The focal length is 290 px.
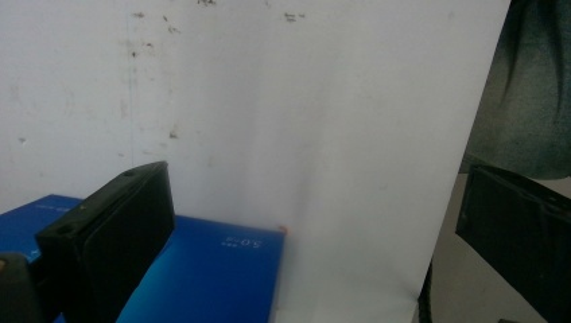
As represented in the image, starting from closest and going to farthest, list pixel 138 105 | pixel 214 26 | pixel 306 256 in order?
pixel 214 26 < pixel 138 105 < pixel 306 256

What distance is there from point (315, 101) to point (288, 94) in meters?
0.023

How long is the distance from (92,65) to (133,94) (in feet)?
0.143

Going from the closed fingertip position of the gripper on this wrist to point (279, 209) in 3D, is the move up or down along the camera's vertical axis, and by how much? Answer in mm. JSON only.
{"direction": "down", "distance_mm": 39}

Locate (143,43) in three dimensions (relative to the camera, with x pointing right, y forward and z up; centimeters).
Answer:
(-12.0, 24.6, 10.0)

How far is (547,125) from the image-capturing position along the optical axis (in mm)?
317

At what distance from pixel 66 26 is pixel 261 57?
0.171 m

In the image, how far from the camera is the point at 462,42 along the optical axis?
224mm

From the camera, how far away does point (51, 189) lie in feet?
0.967

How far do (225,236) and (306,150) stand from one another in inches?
4.18

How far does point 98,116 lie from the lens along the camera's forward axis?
0.268 metres

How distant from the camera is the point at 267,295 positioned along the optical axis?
20.2 cm

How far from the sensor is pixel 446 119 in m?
0.240

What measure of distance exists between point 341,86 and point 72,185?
27.9 cm

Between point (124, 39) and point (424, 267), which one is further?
point (424, 267)

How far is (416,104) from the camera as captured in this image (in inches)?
9.42

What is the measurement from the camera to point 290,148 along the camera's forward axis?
26.0 cm

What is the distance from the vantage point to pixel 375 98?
0.241 metres

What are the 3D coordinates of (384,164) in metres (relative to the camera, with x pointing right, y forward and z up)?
(0.088, 0.256, -0.003)

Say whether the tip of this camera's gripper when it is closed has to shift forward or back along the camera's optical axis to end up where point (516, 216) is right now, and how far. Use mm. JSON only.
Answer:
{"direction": "back", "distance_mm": 40}

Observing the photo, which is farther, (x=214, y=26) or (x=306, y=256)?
(x=306, y=256)

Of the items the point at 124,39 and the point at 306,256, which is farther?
the point at 306,256

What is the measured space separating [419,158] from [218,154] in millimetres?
177

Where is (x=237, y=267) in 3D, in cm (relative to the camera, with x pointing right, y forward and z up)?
(-3.6, 22.5, -8.2)

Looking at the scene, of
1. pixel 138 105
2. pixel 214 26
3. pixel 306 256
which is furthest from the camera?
pixel 306 256

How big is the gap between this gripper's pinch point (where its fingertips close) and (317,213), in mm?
168

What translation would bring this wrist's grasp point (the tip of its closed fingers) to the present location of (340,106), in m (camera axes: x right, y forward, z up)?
(0.036, 0.133, 0.052)
